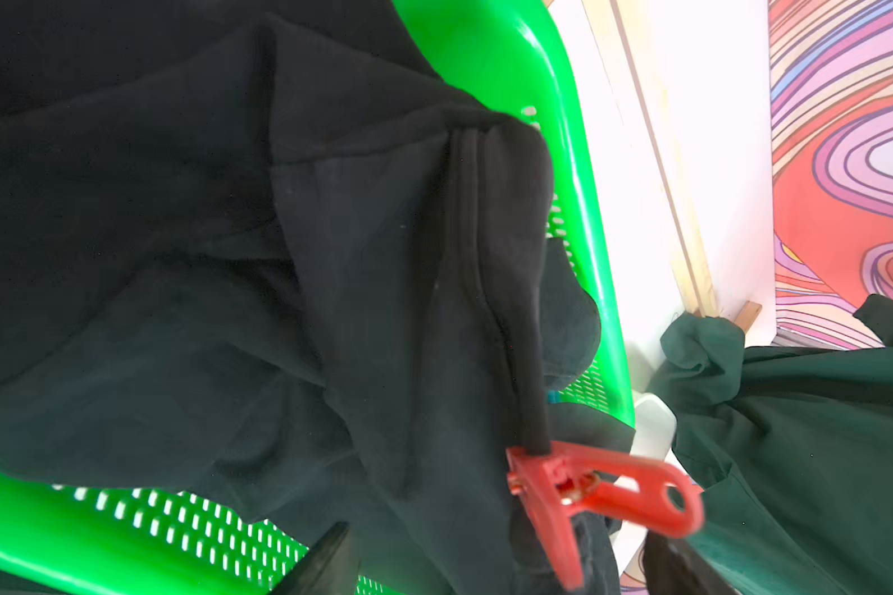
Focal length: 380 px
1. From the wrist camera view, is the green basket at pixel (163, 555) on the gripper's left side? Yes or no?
Yes.
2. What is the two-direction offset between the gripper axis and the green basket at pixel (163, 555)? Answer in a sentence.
In gripper coordinates, pointing the fingers straight at the green basket at pixel (163, 555) calls for a shift of 131 millimeters left and 52 millimeters down.
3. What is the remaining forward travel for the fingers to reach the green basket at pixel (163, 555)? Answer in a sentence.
Projected onto the approach axis, the distance from the fingertips to the green basket at pixel (163, 555) comes to 32 millimeters.
